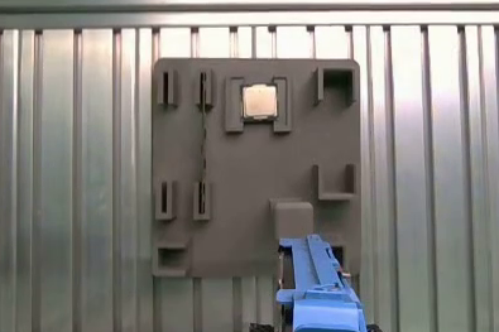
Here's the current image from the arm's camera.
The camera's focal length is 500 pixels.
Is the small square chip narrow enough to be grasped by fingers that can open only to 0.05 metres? yes
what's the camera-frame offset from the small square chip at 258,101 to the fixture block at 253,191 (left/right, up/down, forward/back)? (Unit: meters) left 0.005 metres, then down 0.088 metres, then forward 0.006 metres
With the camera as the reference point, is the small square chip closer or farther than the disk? farther
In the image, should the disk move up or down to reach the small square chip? up
